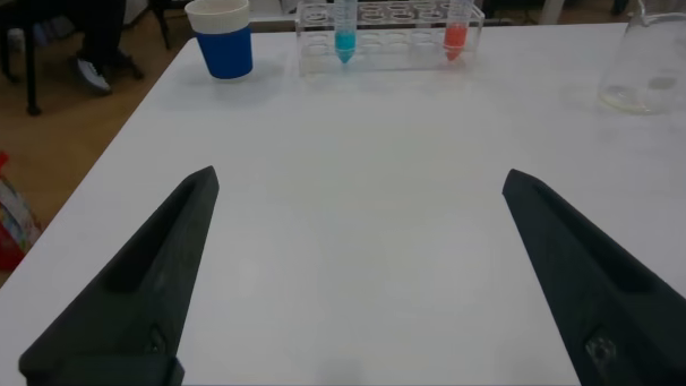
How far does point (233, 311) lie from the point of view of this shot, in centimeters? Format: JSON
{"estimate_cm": 24.4}
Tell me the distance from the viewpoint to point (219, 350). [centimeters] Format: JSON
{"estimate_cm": 22.6}
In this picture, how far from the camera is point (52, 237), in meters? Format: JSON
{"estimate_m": 0.291}
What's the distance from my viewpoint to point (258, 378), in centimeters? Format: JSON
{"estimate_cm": 21.3}
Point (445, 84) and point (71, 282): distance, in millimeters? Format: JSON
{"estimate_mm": 447}
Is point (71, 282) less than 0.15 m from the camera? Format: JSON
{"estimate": false}
